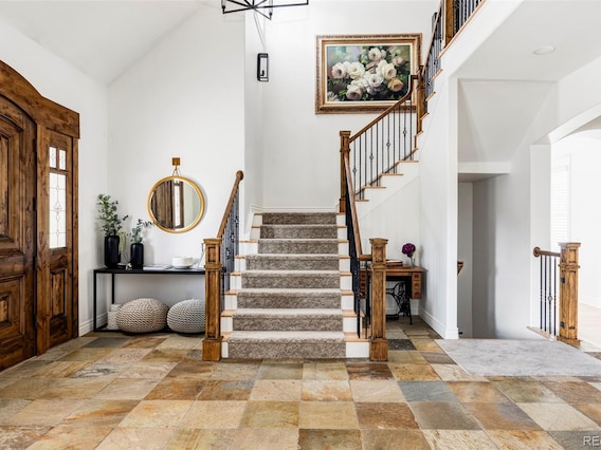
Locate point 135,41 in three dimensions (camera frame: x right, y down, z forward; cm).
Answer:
(-195, -218, 497)

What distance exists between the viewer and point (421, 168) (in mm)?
5487

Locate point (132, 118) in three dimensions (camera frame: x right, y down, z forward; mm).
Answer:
(-2109, -1339, 5268)

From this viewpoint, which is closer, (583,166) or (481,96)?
(481,96)

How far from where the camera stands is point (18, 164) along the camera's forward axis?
3.86 meters

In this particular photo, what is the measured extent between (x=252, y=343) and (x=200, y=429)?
133 centimetres

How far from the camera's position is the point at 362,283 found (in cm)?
526

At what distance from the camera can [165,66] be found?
17.2 feet

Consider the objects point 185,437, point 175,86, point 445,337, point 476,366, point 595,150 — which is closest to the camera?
point 185,437

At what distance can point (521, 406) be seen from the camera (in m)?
2.81

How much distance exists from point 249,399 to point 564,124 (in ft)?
13.5

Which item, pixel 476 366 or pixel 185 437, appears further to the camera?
pixel 476 366

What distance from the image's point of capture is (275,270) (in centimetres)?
486

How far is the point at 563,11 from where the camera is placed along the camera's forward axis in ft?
9.66

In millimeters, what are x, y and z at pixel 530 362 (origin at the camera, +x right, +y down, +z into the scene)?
(2070, 1241, 3648)

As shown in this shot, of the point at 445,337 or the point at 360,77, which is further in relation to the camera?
the point at 360,77

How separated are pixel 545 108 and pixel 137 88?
16.0 feet

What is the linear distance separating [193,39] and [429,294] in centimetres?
439

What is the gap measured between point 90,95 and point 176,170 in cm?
128

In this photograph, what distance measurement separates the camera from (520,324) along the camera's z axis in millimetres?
5092

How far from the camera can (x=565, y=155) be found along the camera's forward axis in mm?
6936

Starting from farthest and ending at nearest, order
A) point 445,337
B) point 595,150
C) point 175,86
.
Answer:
1. point 595,150
2. point 175,86
3. point 445,337

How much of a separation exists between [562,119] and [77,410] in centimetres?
509
